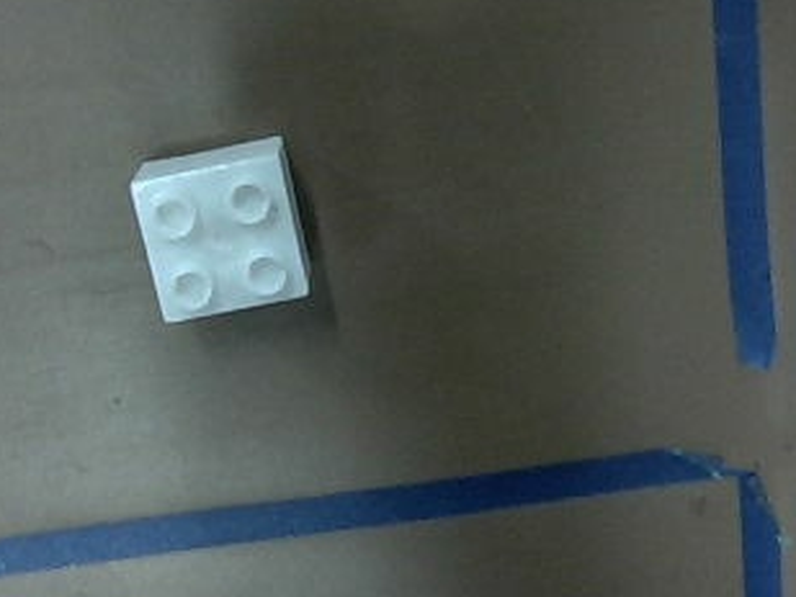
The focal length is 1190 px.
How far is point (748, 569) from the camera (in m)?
0.299
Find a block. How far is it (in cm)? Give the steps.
Location: (217, 212)
Endpoints: (204, 152), (236, 309)
Apparent size = sqrt((236 - 204)^2 + (309 - 152)^2) = 160 px
Actual size: about 3.4 cm
Depth = focal length * actual size / apparent size = 1190 * 3.4 / 160 = 25.3 cm
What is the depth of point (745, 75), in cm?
26.6
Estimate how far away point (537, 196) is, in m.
0.272
